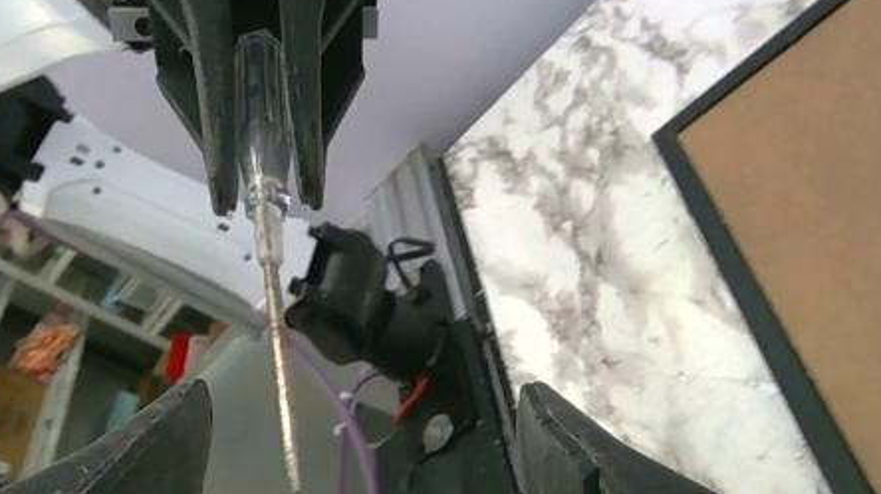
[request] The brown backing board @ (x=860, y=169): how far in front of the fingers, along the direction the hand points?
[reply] 237 mm.
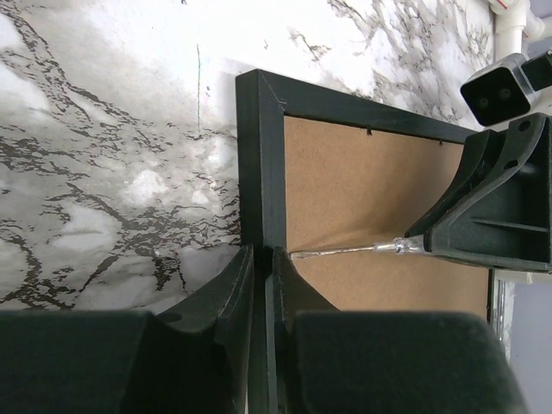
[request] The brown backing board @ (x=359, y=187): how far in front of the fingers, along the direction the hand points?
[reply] 63 mm.
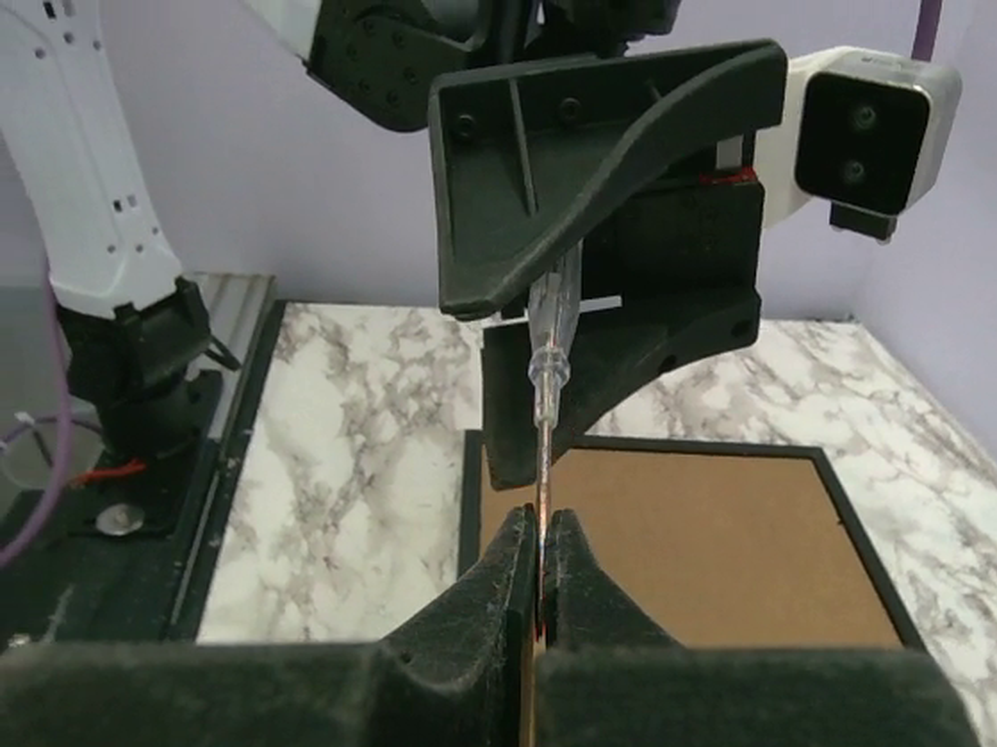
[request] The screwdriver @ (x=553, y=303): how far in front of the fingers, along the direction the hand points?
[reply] 59 mm.
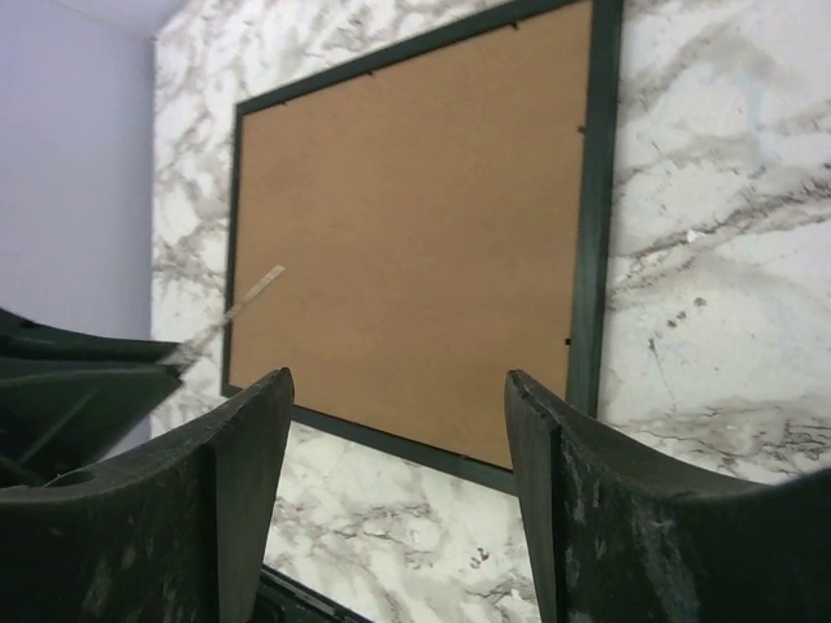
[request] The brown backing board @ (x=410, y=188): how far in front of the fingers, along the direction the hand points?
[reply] 260 mm.
